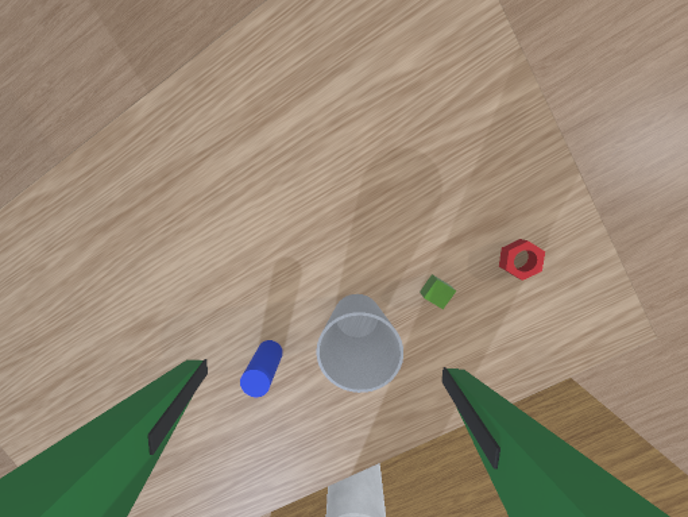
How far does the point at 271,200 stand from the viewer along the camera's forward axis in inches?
16.58

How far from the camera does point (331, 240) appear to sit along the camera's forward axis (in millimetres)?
429

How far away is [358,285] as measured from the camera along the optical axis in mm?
439

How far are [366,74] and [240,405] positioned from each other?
0.437 metres

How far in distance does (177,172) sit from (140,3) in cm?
87.5

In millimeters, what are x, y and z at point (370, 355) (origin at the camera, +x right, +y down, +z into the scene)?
(28, 111, 402)

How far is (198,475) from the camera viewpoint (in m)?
0.492

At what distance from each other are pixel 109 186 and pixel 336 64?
11.92 inches

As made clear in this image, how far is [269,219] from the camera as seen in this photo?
42.5 centimetres

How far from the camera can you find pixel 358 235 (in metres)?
0.428

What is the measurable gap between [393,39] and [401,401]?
424 millimetres

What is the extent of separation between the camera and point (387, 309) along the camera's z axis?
0.444 m

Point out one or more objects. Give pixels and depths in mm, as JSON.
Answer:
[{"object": "nut", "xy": [529, 265], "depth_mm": 423}, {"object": "cube", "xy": [437, 292], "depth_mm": 413}, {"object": "cylinder", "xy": [262, 369], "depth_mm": 380}, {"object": "cup", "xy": [359, 346], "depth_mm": 426}]

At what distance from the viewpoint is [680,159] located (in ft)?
3.378

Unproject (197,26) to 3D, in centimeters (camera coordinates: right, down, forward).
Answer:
(-40.1, -62.6, 97.1)
